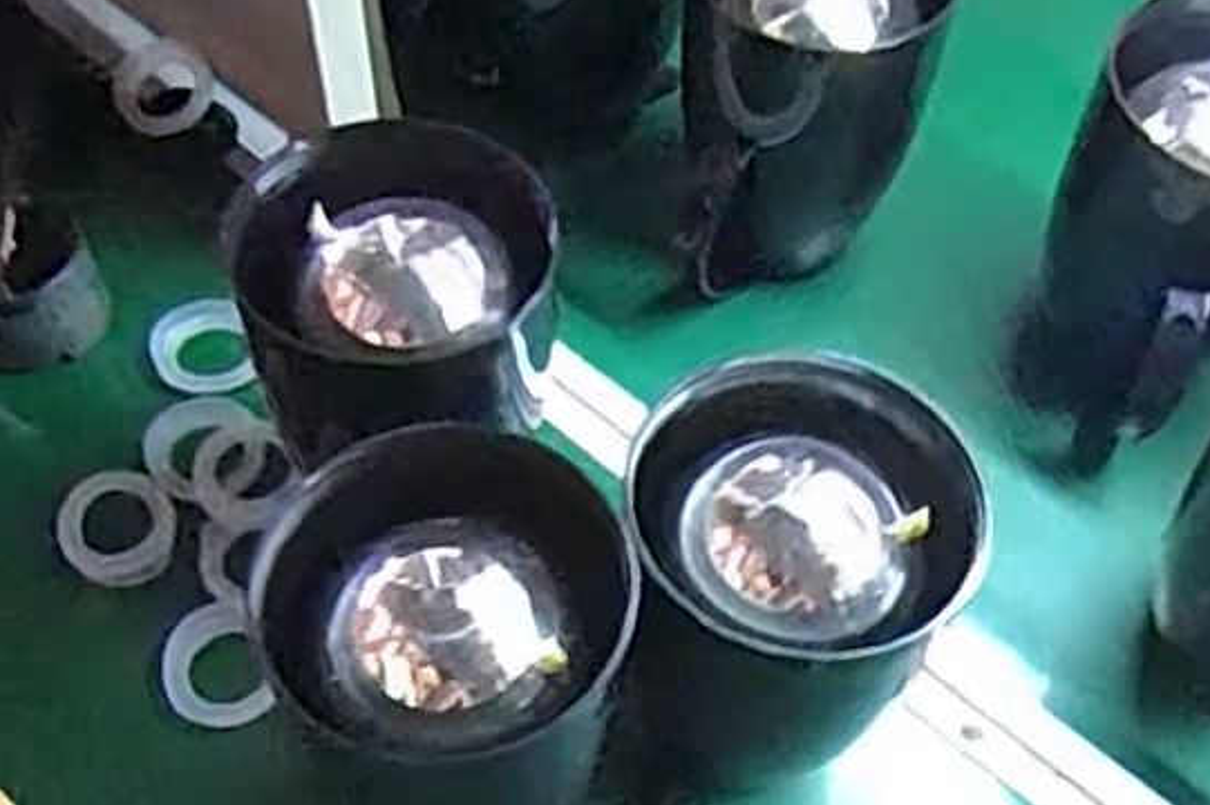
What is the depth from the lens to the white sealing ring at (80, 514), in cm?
67.1
